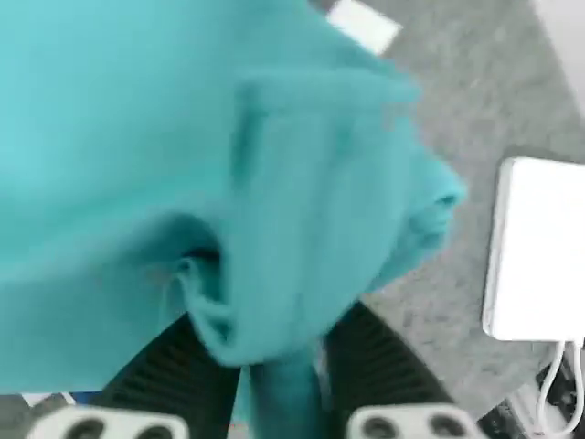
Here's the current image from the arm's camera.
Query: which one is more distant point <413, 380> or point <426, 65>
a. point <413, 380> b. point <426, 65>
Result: b.
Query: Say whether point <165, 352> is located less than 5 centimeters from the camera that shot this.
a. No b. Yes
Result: a.
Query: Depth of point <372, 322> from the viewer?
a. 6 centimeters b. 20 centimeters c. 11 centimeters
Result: c.
